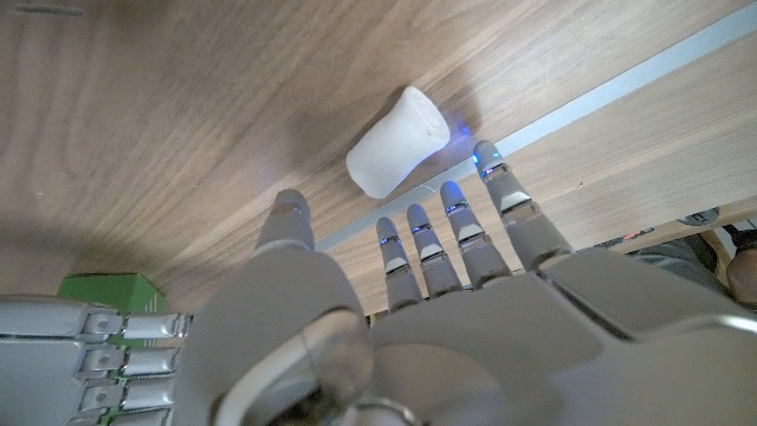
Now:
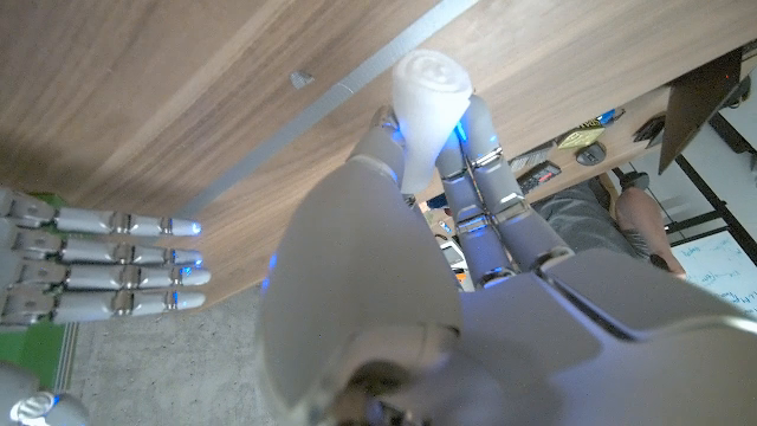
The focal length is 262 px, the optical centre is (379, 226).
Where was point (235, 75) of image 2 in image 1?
[313, 183]
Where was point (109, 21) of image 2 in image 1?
[199, 150]
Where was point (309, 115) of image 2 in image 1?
[383, 212]
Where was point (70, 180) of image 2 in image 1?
[151, 263]
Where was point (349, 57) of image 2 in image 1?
[438, 163]
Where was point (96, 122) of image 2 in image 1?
[178, 223]
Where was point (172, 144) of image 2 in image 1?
[243, 237]
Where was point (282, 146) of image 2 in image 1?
[349, 236]
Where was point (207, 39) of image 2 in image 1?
[290, 157]
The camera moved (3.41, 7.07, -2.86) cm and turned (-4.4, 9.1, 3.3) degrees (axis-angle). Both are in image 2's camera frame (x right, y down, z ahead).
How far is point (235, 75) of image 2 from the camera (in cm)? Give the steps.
Match in image 1: (313, 183)
Lens distortion: small, but non-square pixels can throw off triangulation
Estimated depth ≈ 20.7 cm
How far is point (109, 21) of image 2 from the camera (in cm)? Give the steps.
Match in image 1: (199, 150)
Lens distortion: small, but non-square pixels can throw off triangulation
Estimated depth ≈ 16.3 cm
